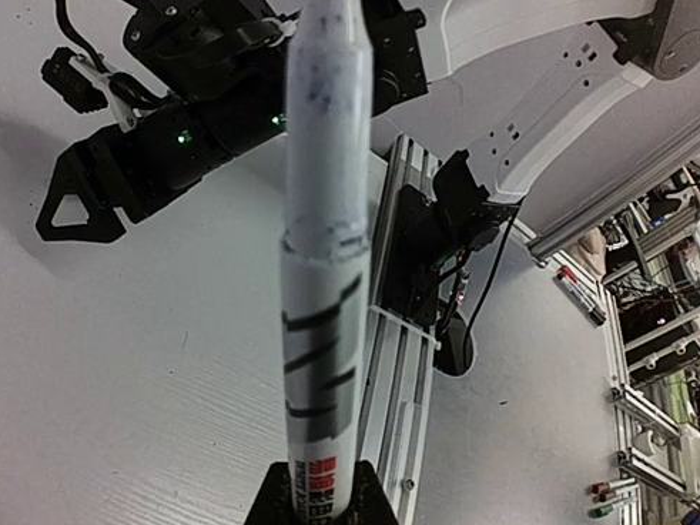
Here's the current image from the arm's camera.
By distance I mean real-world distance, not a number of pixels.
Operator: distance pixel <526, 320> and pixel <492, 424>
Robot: Roughly 20.0 centimeters.
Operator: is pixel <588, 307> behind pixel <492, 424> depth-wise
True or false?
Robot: True
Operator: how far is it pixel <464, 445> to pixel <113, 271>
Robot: Just about 38.3 centimeters.
